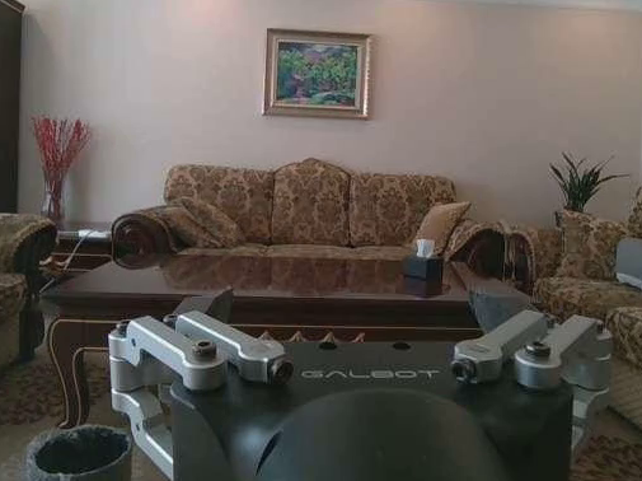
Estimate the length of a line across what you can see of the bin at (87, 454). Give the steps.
Real size ≈ 21.7 cm
Opposite edges: (27, 454), (131, 454)
Size in pixels = 131 - 27 = 104 px
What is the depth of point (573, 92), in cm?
383.3
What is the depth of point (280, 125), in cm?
373.1
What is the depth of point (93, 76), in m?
3.644
